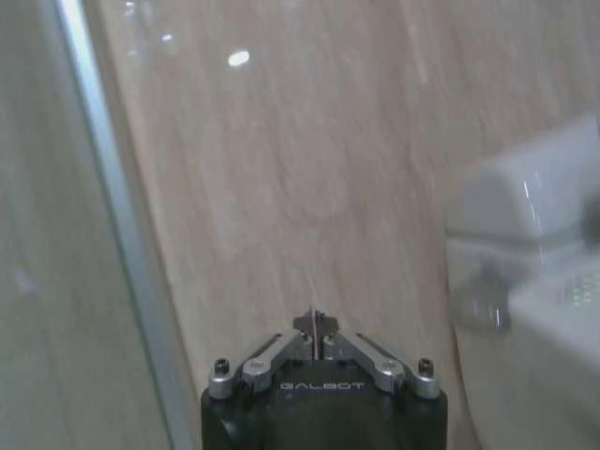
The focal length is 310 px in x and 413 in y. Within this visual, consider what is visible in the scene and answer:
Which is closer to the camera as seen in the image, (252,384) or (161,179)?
(252,384)

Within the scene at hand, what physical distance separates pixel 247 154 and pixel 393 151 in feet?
0.618

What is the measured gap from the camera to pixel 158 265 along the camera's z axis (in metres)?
0.370

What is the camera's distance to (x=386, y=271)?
0.395 meters

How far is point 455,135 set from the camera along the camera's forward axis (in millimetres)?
402

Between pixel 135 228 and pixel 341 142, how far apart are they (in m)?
0.268

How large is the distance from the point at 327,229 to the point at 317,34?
196 mm

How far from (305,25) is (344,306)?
280 millimetres

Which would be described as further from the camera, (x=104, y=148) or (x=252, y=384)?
(x=104, y=148)

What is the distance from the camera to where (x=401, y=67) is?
1.330 feet

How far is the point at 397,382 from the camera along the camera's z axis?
116 millimetres

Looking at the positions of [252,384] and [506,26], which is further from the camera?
[506,26]

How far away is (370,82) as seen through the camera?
15.81 inches

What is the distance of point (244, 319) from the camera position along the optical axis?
0.370m

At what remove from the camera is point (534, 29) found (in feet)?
1.383

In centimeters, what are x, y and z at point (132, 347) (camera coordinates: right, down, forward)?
(-20.0, 10.4, 36.3)

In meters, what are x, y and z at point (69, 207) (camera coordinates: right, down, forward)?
(-0.315, -0.024, 0.416)

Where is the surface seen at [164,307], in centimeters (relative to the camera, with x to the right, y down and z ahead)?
(-16.3, 6.8, 36.6)

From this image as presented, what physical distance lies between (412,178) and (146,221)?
34.8 centimetres

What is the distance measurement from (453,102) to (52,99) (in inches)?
21.33

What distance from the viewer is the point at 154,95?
38.7 cm
